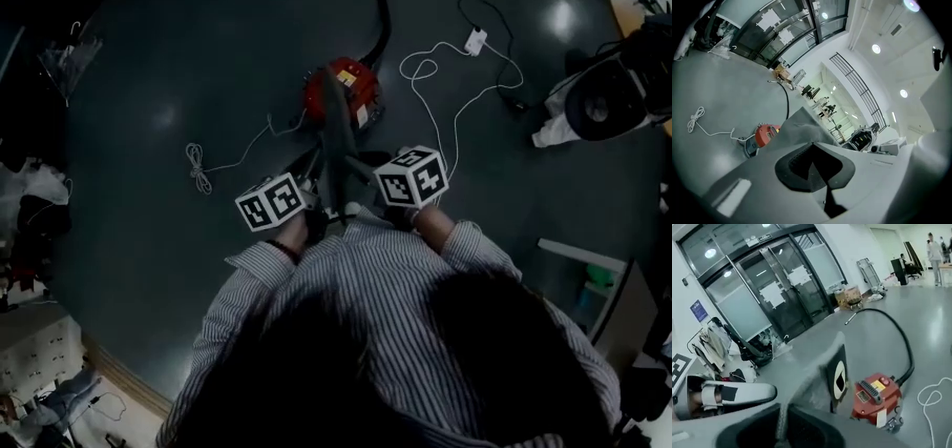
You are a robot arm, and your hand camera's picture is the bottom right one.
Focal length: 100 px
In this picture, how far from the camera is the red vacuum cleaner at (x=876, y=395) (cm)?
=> Around 37.7 centimetres
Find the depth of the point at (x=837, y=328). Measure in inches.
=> Around 87.3 inches
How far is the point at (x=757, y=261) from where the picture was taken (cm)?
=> Around 212.7 centimetres
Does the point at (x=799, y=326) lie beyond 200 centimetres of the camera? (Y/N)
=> Y
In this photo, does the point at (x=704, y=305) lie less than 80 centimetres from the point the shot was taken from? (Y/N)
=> N
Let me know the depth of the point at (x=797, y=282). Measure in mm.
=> Around 2632 millimetres
